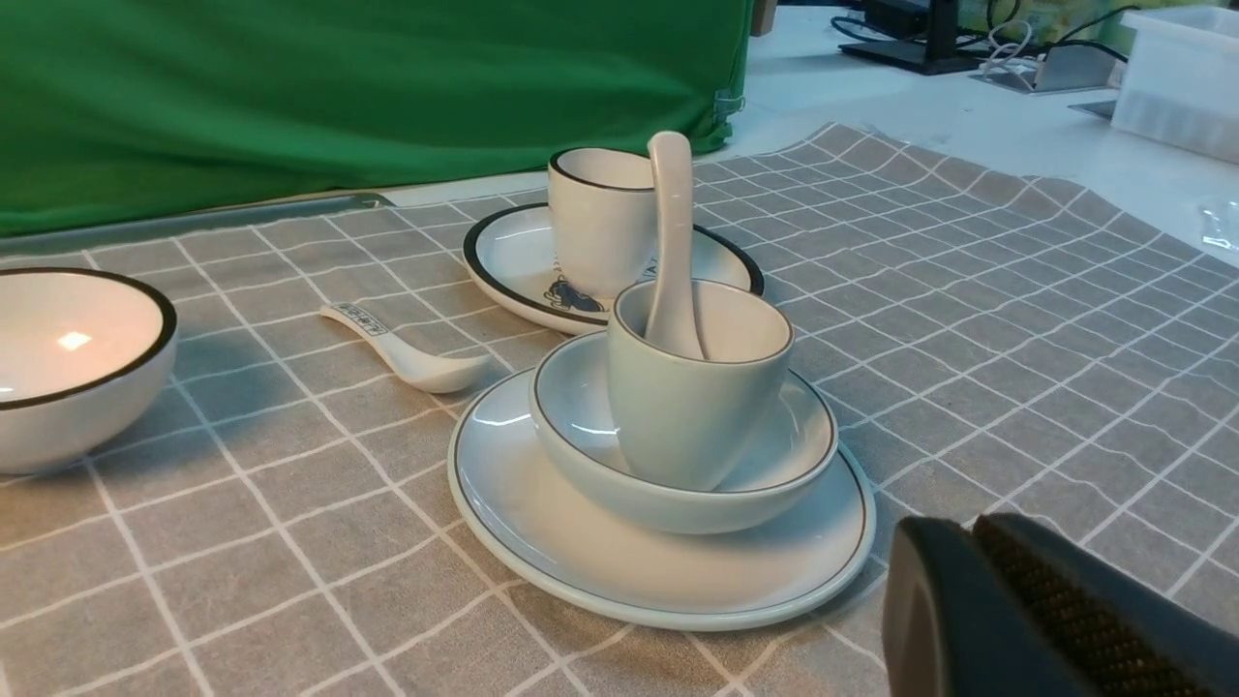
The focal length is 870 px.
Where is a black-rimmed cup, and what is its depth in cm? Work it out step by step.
Position in the image: (690, 405)
Edge pixels: (608, 369), (775, 399)
Size in pixels = √((775 - 608)² + (399 - 369)²) = 170 px
Real size ≈ 6.6 cm
Distance = focal length · real size / size in pixels = 870 · 6.6 / 170 = 33.8 cm
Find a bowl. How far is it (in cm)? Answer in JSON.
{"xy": [88, 320], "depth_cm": 38.2}
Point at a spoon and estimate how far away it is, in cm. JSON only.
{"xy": [437, 374], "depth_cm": 43.1}
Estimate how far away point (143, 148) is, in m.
0.549
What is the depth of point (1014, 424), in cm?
48.6
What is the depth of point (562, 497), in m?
0.371
